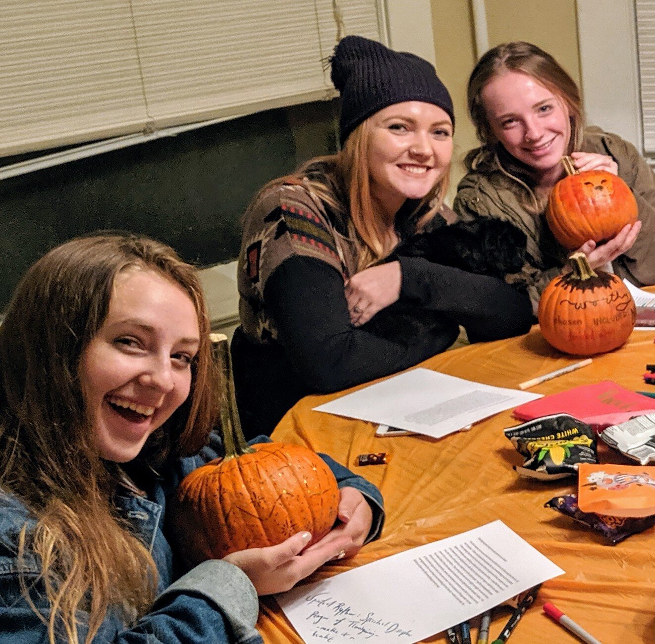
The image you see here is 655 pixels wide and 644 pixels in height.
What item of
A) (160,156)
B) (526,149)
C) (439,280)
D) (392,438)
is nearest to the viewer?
(392,438)

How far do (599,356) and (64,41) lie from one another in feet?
6.29

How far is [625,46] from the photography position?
2865mm

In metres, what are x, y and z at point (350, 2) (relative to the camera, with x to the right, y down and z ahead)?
(0.09, -1.26, 2.96)

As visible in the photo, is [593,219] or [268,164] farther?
[268,164]

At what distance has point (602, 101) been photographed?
2.96 metres

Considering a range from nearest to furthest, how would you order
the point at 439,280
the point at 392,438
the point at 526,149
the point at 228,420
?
the point at 228,420 → the point at 392,438 → the point at 439,280 → the point at 526,149

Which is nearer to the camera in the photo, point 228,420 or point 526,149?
point 228,420

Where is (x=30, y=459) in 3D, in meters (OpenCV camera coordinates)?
(-0.38, 0.17, 0.95)

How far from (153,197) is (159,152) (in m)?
0.17

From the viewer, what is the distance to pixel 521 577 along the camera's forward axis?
37.8 inches

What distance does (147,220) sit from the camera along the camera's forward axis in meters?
2.81

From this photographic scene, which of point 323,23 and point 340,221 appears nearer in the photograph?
point 340,221

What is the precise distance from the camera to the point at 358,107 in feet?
6.73

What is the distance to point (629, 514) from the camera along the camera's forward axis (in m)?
0.99

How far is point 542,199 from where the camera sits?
2.40m

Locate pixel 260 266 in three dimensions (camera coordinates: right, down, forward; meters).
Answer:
(-0.17, -0.14, 1.89)

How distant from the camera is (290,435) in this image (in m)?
1.59

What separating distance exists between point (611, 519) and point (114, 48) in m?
2.20

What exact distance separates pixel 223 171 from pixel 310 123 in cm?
44

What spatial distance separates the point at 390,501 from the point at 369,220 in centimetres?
99

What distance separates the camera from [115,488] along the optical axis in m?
1.10

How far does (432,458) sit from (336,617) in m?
0.46
